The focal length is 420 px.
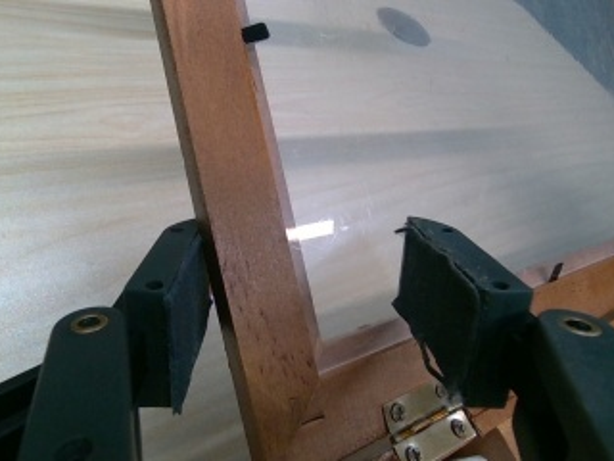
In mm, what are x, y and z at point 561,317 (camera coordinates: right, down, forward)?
(41, 14, 71)

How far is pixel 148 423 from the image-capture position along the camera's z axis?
0.12 metres

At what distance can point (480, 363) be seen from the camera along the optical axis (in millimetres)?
77

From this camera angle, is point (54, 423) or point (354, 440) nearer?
point (54, 423)

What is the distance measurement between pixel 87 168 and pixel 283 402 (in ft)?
0.41

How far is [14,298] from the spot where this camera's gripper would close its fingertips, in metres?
0.09

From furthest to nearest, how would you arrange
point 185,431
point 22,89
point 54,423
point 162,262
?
point 22,89 → point 185,431 → point 162,262 → point 54,423

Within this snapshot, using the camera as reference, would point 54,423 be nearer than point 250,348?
Yes

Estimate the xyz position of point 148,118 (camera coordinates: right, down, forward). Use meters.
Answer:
(-0.072, -0.051, 0.183)

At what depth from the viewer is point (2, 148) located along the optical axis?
0.14 m

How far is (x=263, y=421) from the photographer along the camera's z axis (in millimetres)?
76

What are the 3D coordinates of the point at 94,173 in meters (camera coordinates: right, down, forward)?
(-0.083, -0.022, 0.157)

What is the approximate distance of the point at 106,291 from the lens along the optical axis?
13.5 centimetres

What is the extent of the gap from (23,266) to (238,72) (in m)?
0.10

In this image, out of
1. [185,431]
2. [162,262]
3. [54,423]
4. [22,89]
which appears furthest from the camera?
[22,89]

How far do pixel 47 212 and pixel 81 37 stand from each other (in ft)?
0.34

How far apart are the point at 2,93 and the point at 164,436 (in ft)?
0.48

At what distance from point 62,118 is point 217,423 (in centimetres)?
13.4

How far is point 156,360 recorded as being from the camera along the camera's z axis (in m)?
0.07

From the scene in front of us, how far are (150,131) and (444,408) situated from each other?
0.510 feet

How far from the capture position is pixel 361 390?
0.09 m

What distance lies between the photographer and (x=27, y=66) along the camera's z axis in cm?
17.0

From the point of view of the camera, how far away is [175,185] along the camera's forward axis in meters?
0.17

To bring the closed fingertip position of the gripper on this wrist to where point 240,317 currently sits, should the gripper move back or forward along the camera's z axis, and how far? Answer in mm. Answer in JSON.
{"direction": "back", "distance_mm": 32}

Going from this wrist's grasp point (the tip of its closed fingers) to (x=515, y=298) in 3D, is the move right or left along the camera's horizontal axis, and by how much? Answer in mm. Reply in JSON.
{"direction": "right", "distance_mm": 35}

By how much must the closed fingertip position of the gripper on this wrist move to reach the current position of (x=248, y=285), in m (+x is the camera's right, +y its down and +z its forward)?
(-0.012, 0.004, -0.030)

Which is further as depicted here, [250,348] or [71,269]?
[71,269]
